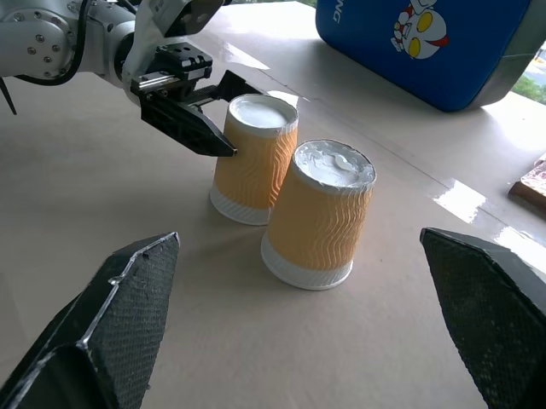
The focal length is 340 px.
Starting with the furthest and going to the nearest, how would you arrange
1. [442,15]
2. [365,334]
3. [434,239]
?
[442,15], [365,334], [434,239]

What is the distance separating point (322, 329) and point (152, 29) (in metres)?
0.238

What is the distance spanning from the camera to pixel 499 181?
362mm

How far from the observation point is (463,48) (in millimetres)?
428

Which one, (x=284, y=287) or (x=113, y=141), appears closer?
(x=284, y=287)

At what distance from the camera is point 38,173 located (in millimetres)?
288

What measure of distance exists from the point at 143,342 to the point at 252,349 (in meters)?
0.139

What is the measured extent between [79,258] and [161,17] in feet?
0.580

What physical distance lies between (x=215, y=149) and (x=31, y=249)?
146mm

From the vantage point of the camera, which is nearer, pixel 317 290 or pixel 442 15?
pixel 317 290

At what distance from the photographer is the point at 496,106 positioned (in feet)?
1.674

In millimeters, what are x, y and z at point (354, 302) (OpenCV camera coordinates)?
(59, 68, 232)

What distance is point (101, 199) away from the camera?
0.905 feet

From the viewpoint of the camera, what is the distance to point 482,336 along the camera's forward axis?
0.073m

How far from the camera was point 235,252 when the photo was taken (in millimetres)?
253

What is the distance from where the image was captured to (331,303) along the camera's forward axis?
0.754 ft

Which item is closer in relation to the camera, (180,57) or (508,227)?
(180,57)

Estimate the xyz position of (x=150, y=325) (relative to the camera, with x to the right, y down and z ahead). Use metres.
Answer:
(-0.028, 0.029, 0.079)

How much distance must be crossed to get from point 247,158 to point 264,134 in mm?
22

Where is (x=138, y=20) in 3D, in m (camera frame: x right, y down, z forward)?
(-0.093, -0.132, 0.239)

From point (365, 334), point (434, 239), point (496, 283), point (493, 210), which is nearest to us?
point (496, 283)

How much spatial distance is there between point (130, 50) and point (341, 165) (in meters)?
0.182

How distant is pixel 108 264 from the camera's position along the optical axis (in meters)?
0.072
